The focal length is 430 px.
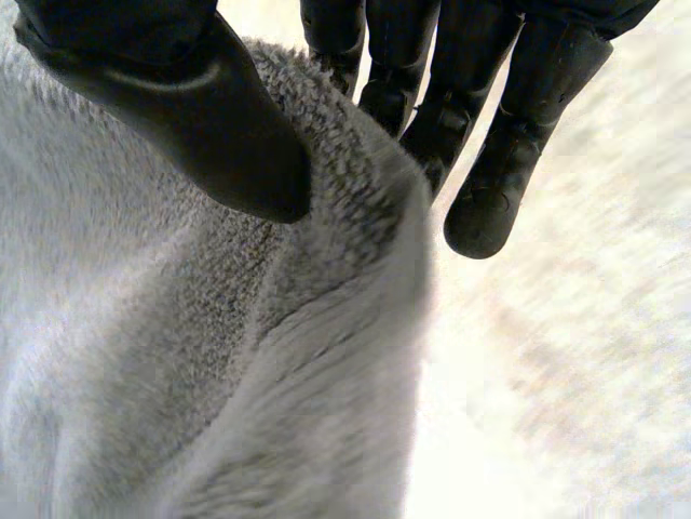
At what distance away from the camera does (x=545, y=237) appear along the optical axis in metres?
0.592

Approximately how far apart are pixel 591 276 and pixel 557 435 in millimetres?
231

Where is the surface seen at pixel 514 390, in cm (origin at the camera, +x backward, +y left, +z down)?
(-62.6, -25.6, 19.9)

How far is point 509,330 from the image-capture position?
625 mm

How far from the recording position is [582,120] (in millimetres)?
559

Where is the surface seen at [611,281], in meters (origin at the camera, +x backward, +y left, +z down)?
(-0.551, -0.353, 0.034)

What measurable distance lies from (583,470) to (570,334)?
19.0 cm

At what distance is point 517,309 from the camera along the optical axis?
617 millimetres

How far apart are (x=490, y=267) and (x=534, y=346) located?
12.8cm

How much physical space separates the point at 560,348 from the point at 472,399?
0.156 m

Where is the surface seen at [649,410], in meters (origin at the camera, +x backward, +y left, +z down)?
(-0.537, -0.393, 0.197)

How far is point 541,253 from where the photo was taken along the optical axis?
595mm

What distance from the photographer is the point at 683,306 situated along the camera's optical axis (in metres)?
0.513

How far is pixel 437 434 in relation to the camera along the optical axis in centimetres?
61.3

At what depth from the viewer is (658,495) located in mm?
539

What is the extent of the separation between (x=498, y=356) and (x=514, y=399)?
0.066 m

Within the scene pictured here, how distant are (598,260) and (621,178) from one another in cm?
10.7

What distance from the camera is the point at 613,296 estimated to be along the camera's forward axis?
551 mm
